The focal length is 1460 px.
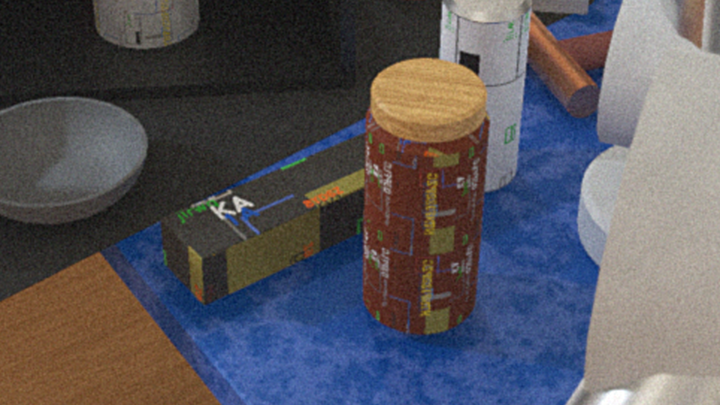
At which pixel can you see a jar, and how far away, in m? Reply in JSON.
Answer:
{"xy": [424, 195], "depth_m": 0.758}

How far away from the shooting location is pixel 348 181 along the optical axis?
2.886 feet

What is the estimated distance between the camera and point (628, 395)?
36.6 centimetres

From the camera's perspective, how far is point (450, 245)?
78.4cm

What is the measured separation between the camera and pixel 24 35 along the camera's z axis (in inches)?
41.38

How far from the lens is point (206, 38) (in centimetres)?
105.1

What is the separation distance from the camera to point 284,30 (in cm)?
106.1

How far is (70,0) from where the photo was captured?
1.09 meters

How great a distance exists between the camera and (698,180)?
0.35 meters
